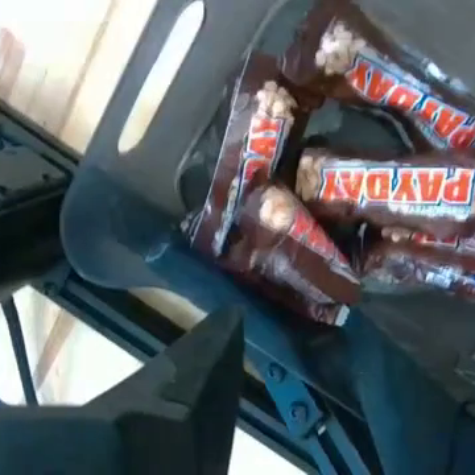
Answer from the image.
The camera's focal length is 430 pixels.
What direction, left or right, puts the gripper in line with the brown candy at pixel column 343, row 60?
right
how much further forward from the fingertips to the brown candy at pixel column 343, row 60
6.4 centimeters
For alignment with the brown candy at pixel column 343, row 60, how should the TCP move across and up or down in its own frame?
right by 1.9 centimeters and up by 6.4 centimeters
